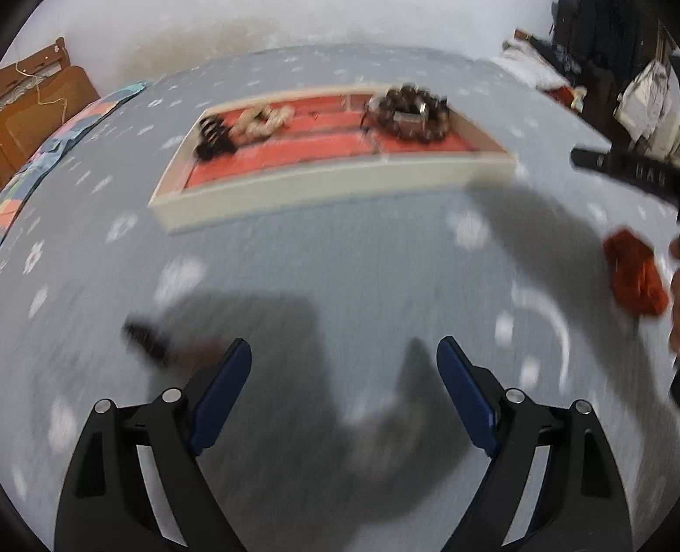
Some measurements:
Question: The surface at (309, 345) — depth?
Answer: 135 mm

Question: Can you tell if the surface at (281, 148) is closer to the camera than the surface at (164, 422)?
Answer: No

Question: Does the camera see the surface at (479, 270) from a shorter distance than the surface at (265, 463)?
Answer: No

Question: depth from camera for the surface at (254, 462)
Answer: 96 mm

